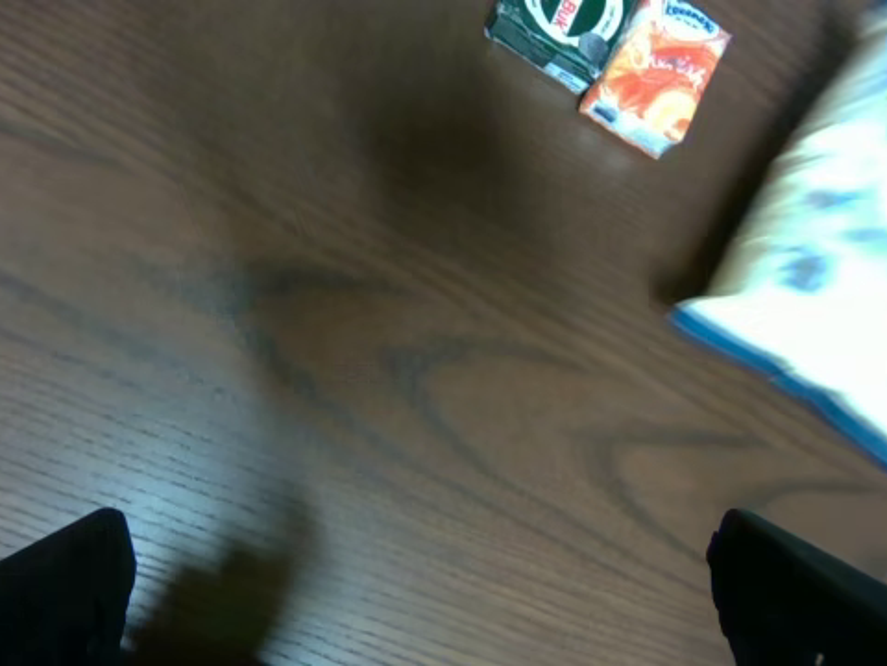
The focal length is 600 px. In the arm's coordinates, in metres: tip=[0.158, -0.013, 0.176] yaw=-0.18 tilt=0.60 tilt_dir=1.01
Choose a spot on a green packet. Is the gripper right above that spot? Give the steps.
Green packet: pixel (562, 34)
Spot straight below the gripper: (311, 443)
Offset right in the image: about 0.112 m
Offset up in the image: about 0.198 m
Image right, in the arm's axes = (cos(yaw), sin(yaw)) = (cos(-0.18), sin(-0.18)) = (0.984, -0.179)
Image up, in the arm's axes = (-sin(yaw), cos(yaw)) = (0.179, 0.984)
Move = offset right * image right + offset up * image up = 0.112 * (0.984, -0.179) + 0.198 * (0.179, 0.984) = (0.146, 0.175) m
Goal = tip + move = (0.158, -0.013) + (0.146, 0.175) = (0.304, 0.162) m
Length of the move = sqrt(0.146^2 + 0.175^2) = 0.228 m
Lined up (within 0.02 m)? 0.228 >= 0.02, so no
